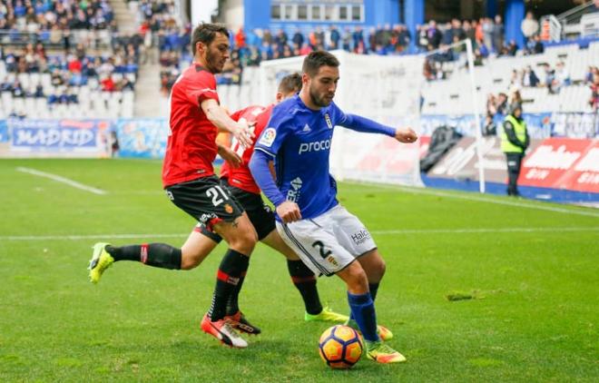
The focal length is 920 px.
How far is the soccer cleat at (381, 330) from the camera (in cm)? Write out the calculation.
Edge pixels: (346, 321), (393, 336)
Physical size ~ 33.5 cm
Size in the image = sqrt((393 - 346)**2 + (336 - 321)**2) = 49 px
Depth = focal length * physical size / size in the image = 920 * 33.5 / 49 = 629.0 cm
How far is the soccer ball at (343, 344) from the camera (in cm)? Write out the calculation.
Edge pixels: (318, 346), (363, 346)
Physical size ~ 27.0 cm
Size in the image = 363 - 318 = 45 px
Depth = focal length * physical size / size in the image = 920 * 27.0 / 45 = 552.0 cm
